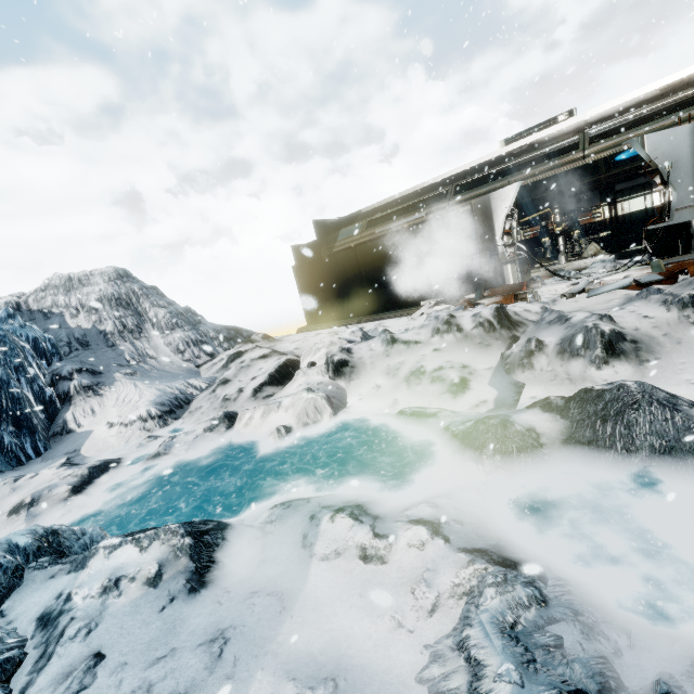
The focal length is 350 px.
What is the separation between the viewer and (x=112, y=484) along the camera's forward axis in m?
6.23

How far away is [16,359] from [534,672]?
13.6 metres

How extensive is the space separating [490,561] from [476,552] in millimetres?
145

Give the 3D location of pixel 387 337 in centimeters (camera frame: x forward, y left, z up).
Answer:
(783, -92, 21)

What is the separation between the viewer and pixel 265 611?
108 inches

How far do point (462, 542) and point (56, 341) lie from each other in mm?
15138

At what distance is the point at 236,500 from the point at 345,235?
449 inches

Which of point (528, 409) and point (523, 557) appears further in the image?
point (528, 409)

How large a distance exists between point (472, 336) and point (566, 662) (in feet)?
18.5

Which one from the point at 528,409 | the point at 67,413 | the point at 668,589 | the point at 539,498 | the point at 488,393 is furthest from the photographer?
the point at 67,413

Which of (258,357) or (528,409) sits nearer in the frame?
(528,409)

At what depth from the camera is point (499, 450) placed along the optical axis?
13.2 ft

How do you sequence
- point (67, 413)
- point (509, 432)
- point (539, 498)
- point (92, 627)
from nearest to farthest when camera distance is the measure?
point (92, 627) → point (539, 498) → point (509, 432) → point (67, 413)

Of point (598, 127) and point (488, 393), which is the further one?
point (598, 127)

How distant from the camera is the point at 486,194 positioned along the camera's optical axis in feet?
33.3

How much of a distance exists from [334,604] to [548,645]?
1.46 m

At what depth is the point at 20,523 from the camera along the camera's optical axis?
534 cm

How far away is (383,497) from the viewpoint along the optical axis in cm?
399

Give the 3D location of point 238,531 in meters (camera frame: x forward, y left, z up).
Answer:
(3.86, 1.21, -2.06)

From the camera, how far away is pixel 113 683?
2375 mm

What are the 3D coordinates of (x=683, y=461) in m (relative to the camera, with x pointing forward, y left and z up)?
(3.23, -3.14, -1.07)

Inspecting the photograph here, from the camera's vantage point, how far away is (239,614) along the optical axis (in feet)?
9.04

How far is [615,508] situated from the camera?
3248 millimetres
